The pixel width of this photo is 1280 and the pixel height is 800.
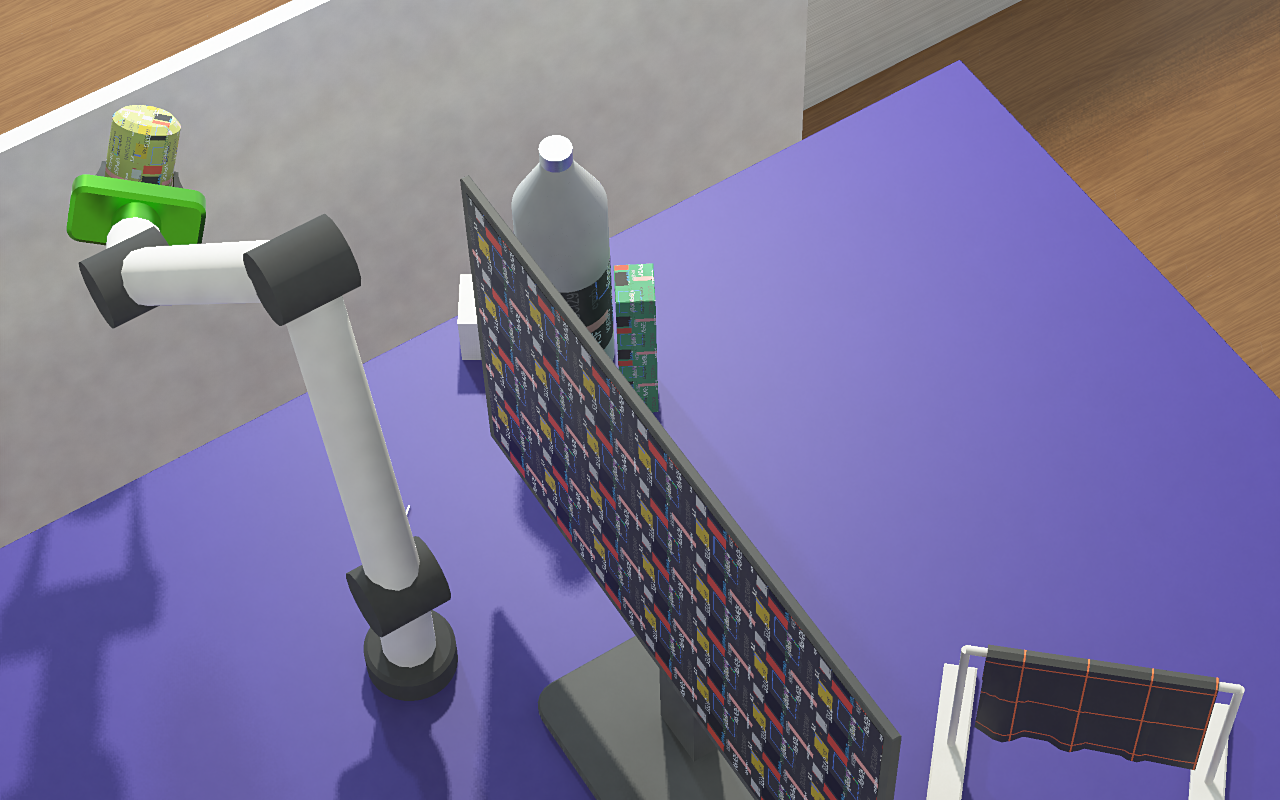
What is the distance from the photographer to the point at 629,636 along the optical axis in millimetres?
2466

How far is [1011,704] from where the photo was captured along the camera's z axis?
7.491ft

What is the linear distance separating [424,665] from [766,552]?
1.120 ft

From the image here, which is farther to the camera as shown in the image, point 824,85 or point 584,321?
point 824,85

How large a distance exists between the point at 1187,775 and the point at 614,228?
1.163 meters

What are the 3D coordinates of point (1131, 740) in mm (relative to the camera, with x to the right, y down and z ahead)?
(420, 291, 2294)

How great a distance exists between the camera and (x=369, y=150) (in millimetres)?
2896

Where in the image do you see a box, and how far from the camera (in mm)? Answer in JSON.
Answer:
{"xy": [637, 329], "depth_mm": 2492}

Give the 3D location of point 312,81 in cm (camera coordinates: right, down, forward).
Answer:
(-33.7, -32.8, 276.4)

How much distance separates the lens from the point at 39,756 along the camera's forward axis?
2.408m

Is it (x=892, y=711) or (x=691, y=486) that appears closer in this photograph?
(x=691, y=486)

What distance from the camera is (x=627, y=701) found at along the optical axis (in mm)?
2416

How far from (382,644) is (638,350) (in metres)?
0.369

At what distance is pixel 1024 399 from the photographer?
2.606 m

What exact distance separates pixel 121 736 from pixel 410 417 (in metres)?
0.421

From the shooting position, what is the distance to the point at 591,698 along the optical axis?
241.9cm

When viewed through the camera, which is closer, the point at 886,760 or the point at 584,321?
the point at 886,760

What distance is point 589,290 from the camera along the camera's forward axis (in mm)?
2507
